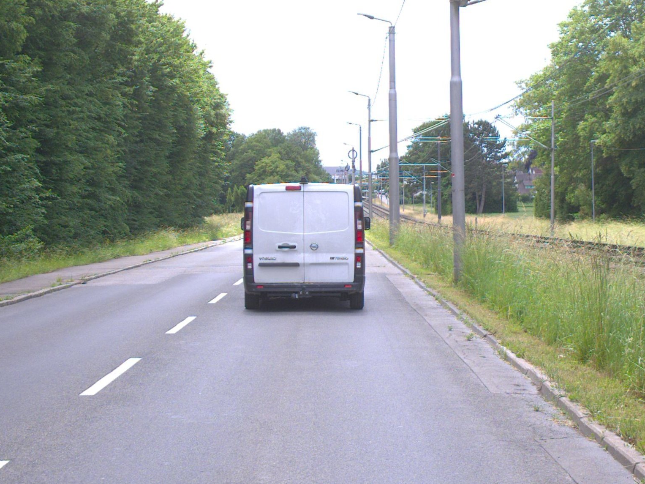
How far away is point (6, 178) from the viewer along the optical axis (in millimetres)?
43150

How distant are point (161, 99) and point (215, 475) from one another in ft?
203

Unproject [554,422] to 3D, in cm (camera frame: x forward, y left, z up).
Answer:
(1064, -171, -132)

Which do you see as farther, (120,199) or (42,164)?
(120,199)

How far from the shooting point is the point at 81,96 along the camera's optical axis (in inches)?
2077

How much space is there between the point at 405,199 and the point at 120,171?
13.6 meters

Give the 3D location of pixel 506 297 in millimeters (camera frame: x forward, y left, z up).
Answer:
(20909, -2667, -798)

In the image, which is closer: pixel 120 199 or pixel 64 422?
pixel 64 422

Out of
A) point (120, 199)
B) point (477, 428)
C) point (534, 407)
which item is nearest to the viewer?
point (477, 428)

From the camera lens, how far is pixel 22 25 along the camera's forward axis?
4303cm

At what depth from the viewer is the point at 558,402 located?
1175 cm

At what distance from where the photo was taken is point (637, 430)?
30.6ft

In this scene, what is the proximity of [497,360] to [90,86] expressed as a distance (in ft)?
130

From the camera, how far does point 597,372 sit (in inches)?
505

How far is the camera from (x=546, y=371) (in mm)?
13220

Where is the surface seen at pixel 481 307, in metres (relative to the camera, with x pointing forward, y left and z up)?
(21.56, -2.38, -0.96)

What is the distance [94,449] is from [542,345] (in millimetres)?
7291

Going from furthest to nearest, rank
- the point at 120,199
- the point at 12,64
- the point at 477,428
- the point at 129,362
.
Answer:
the point at 120,199
the point at 12,64
the point at 129,362
the point at 477,428

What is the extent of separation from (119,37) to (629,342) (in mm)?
44070

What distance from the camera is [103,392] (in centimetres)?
1202

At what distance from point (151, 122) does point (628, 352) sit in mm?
55608

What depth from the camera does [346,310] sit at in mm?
22172

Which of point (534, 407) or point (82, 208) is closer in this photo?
point (534, 407)
